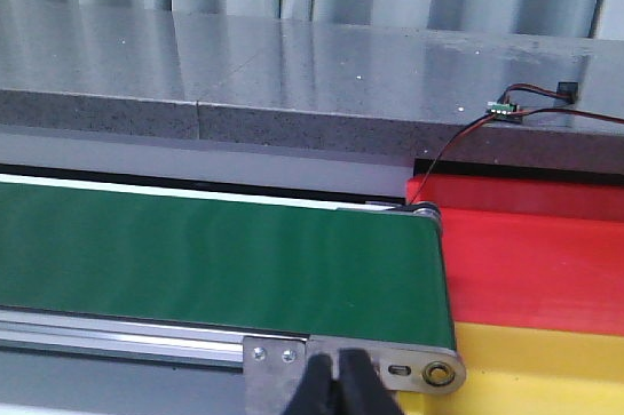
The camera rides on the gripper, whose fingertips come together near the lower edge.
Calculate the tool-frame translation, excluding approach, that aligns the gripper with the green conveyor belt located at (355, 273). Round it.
1 centimeter right; 7 centimeters down

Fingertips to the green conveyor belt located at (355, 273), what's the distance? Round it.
about 23 centimeters

